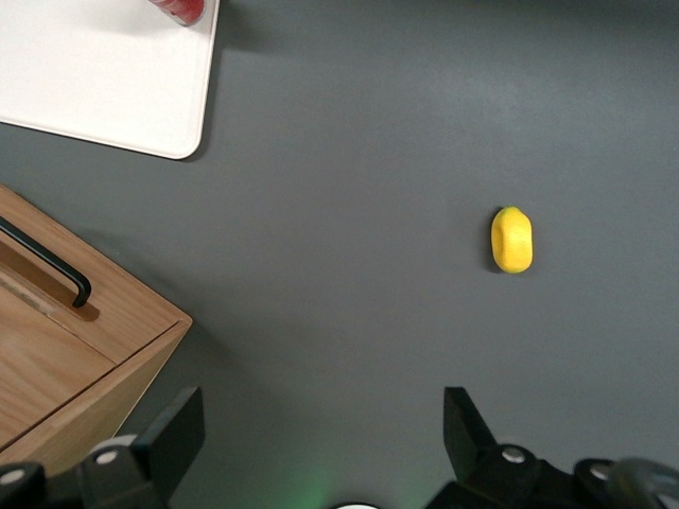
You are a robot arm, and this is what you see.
Q: What's the range from the camera to the point at <232, 141> in inches? Digits only.
A: 21.2
Q: Need the closer of the point at <253, 476> and the point at <234, 173> to the camera.
A: point at <234, 173>
Q: What is the depth value of the point at <598, 194> in inches? Digits only.
A: 21.1
Q: Distance of the point at <414, 345> from the lens in inches? Digits only.
A: 23.1
